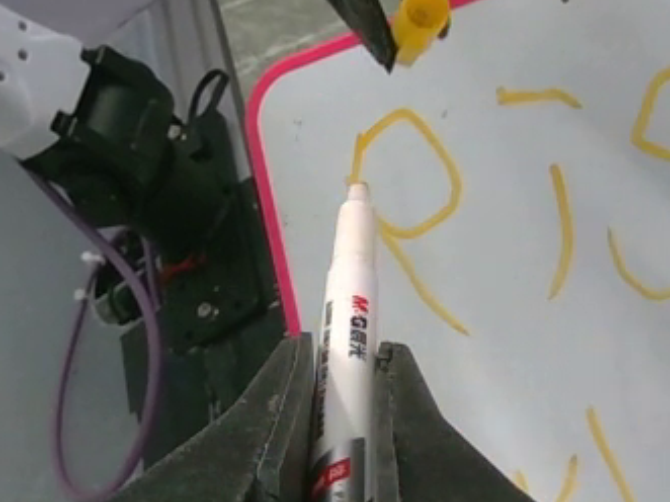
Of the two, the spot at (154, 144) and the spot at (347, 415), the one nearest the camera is the spot at (347, 415).
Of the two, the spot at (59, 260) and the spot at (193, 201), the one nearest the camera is the spot at (193, 201).
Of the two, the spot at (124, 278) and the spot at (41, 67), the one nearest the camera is the spot at (41, 67).
